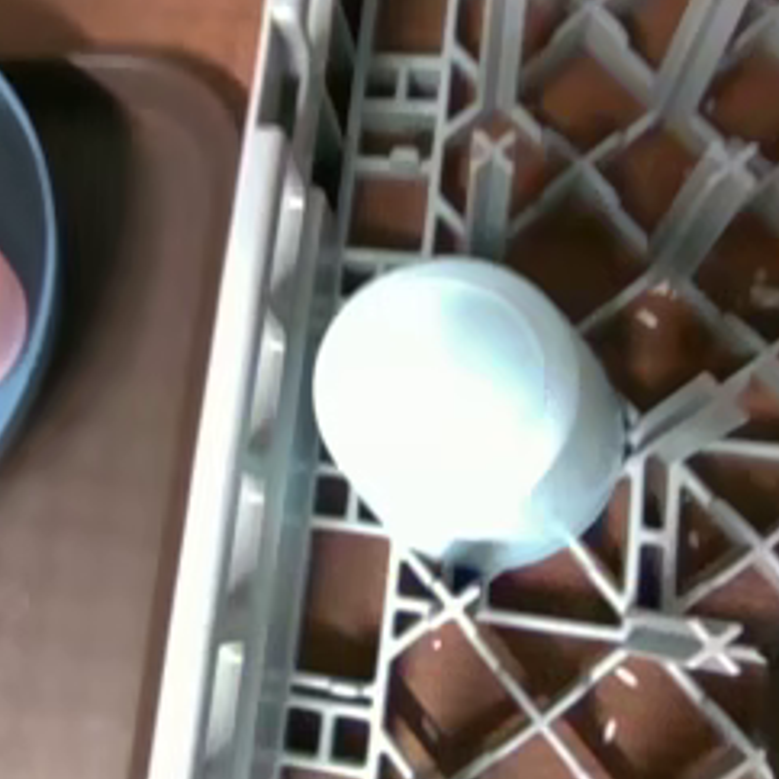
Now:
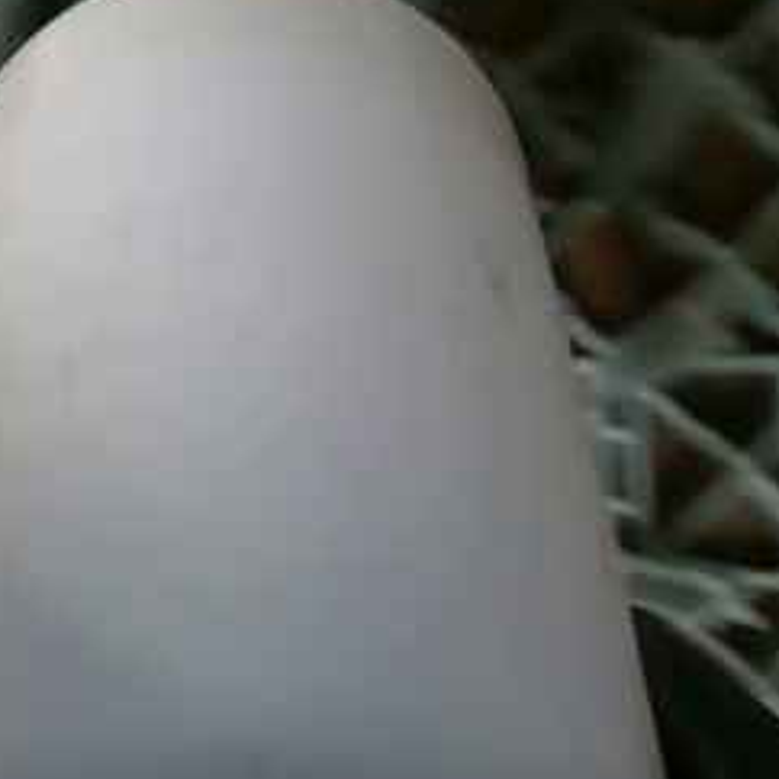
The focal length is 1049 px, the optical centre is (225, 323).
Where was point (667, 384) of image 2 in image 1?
out of view
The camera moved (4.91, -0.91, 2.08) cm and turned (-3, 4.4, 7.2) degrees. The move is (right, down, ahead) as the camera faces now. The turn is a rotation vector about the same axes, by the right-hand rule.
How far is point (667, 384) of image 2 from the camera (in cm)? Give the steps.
Same point in image 1: out of view, so can't triangulate
Depth by eye ≈ 27.2 cm
